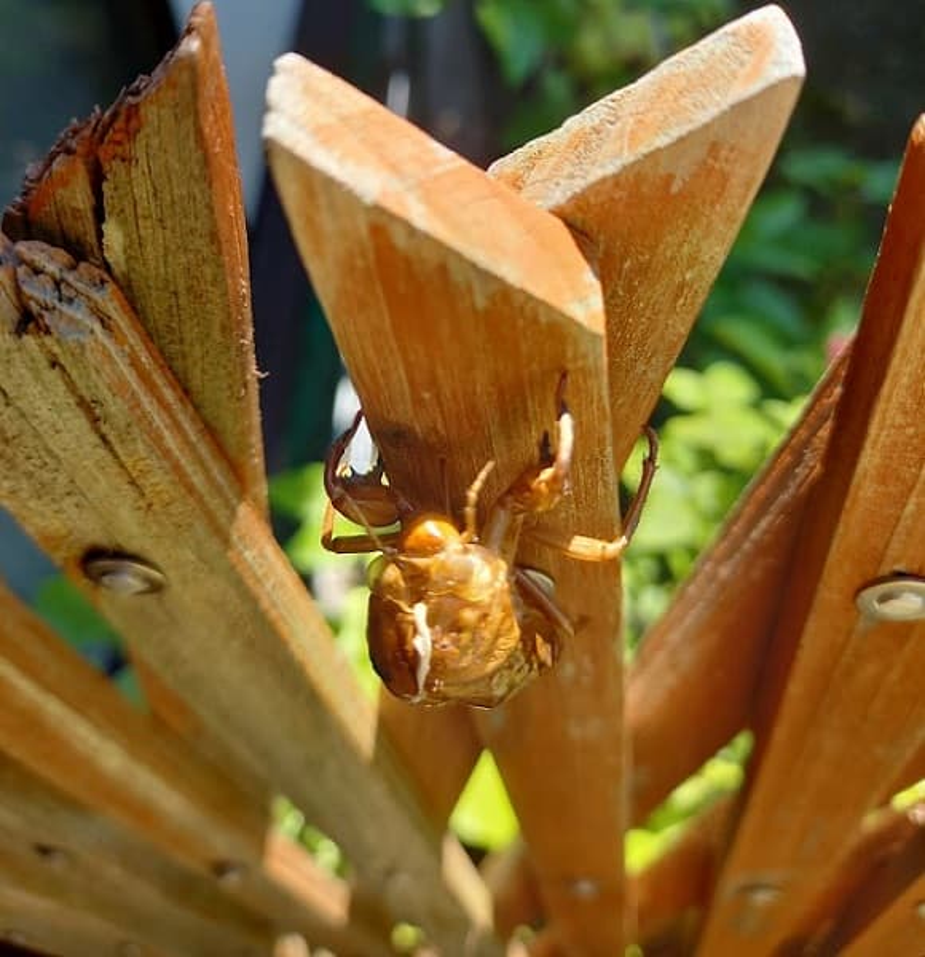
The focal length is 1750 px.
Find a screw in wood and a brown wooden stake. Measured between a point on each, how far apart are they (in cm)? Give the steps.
Screw in wood: at (123, 573), depth ~ 16.9 cm
Brown wooden stake: at (477, 356), depth ~ 14.2 cm
Offset across the image ~ 3.9 cm
Depth offset = 16.9 - 14.2 = 2.7 cm
Straight-line distance = sqrt(offset across the image**2 + depth offset**2) = sqrt(3.9**2 + 2.7**2) = 4.7 cm
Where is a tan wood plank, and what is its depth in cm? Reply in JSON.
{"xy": [723, 619], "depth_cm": 19.8}
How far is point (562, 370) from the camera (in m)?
0.143
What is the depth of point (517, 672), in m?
0.173
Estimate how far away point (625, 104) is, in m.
0.141
